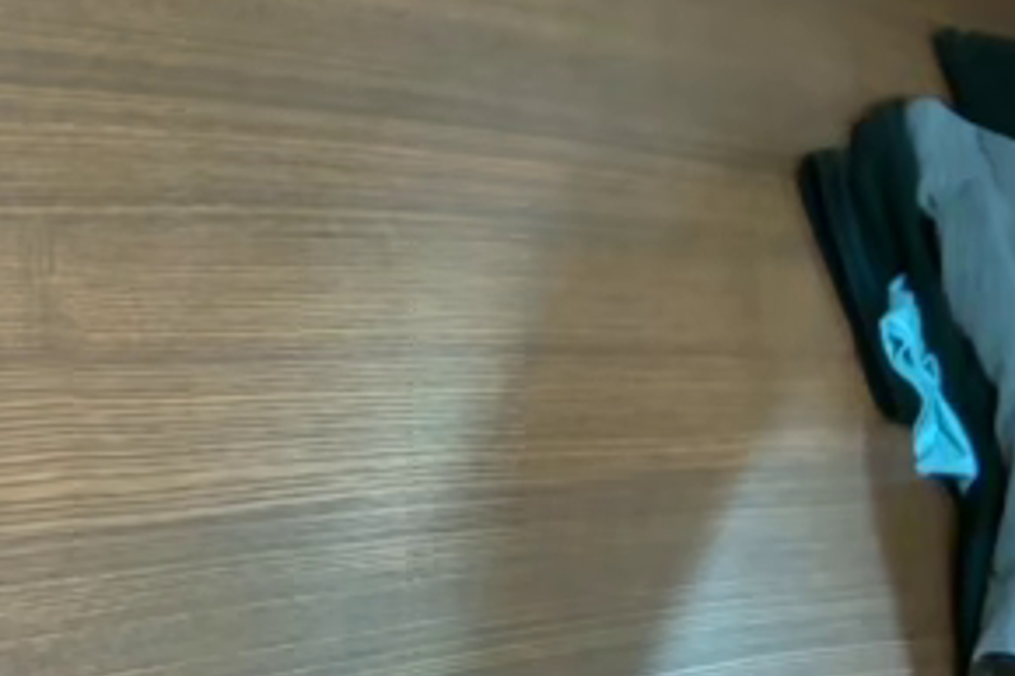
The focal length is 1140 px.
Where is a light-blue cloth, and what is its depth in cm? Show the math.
Pixel: (946, 460)
Edges: (886, 309), (952, 478)
Size in the image = √((952 − 886)² + (478 − 309)²) = 181 px
Actual size ≈ 9.3 cm
Depth = focal length × actual size / size in the image = 1140 × 9.3 / 181 = 58.6 cm
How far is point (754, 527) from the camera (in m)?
0.512
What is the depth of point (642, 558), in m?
0.472
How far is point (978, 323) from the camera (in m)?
0.580
